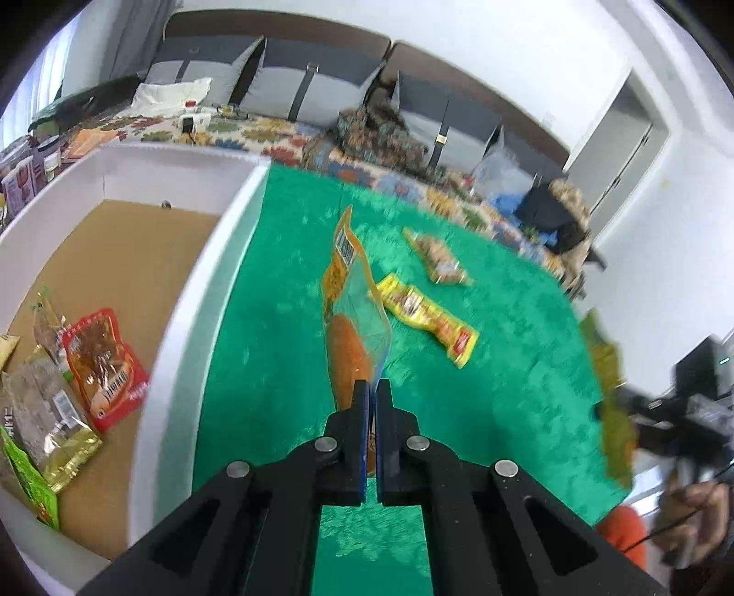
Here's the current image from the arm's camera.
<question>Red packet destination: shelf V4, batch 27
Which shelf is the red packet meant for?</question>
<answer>The red packet is meant for shelf V4.</answer>
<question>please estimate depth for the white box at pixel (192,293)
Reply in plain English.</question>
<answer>The distance from the camera to the white box at pixel (192,293) comes out to 171 mm.</answer>
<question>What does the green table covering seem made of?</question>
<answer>Fabric, by the look of it</answer>
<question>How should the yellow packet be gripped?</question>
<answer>Gently, without crushing it</answer>
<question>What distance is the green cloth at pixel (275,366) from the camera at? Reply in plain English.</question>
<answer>The estimated depth of the green cloth at pixel (275,366) from the camera is 270 mm.</answer>
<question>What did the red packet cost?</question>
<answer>Can't tell from the photo</answer>
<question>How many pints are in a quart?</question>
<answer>There are 2 pints in a quart.</answer>
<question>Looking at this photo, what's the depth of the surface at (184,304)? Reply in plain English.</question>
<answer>Measured from the camera, the surface at (184,304) is 164 mm away.</answer>
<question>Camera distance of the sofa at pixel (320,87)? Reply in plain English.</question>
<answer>The sofa at pixel (320,87) sits 912 mm from the camera.</answer>
